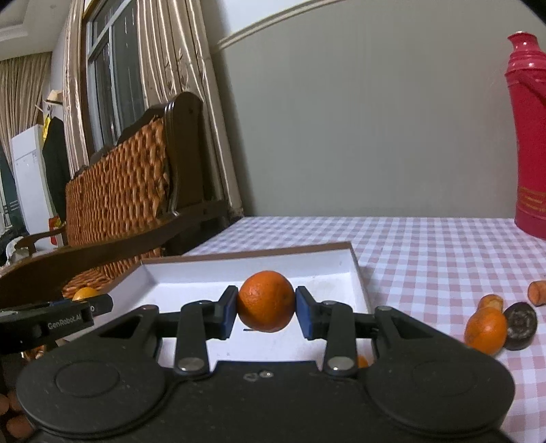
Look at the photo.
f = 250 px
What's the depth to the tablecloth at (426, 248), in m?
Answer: 0.327 m
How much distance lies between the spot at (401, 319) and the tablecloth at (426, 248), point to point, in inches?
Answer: 12.4 in
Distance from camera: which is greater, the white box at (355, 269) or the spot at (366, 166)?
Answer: The spot at (366, 166)
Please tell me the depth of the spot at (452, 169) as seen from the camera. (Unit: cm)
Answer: 40.2 cm
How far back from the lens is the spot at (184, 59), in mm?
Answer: 613 mm
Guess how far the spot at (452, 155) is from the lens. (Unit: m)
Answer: 0.394 m
